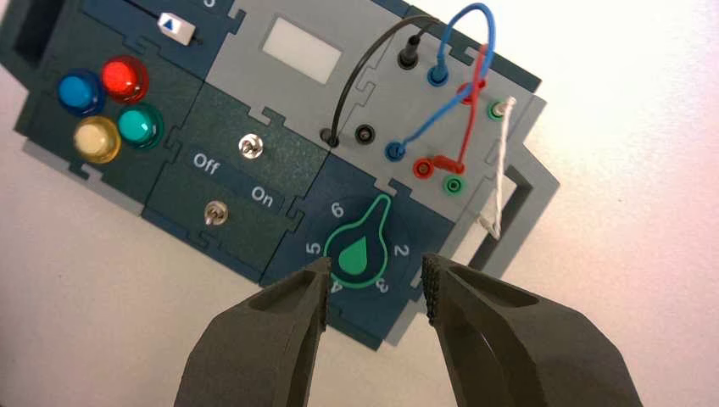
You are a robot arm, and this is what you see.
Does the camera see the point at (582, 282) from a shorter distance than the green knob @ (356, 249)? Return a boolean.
False

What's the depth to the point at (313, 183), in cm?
25 cm.

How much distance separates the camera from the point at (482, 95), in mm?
236 mm.

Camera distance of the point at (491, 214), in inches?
10 in.

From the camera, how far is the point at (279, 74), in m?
0.24 m.

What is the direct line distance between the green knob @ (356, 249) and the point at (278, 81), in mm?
124 mm.

